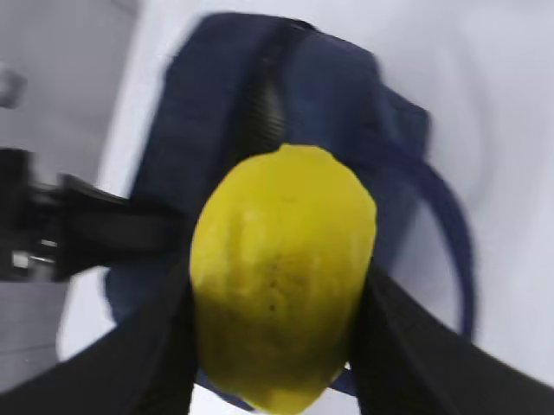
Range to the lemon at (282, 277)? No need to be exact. roughly 89mm
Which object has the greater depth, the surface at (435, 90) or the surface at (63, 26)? the surface at (63, 26)
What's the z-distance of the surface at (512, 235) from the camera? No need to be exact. roughly 311mm
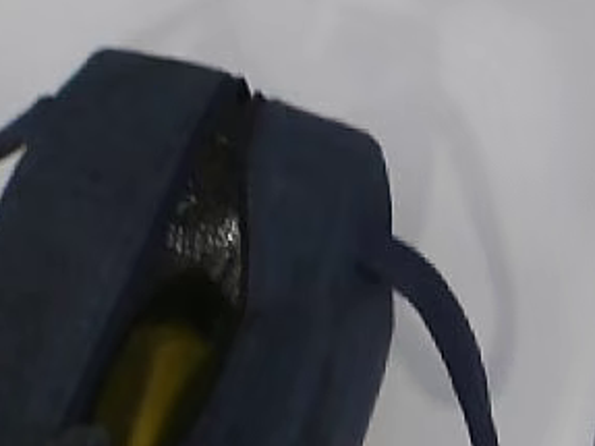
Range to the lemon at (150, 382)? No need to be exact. roughly 419mm
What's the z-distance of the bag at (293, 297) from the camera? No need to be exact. roughly 322mm
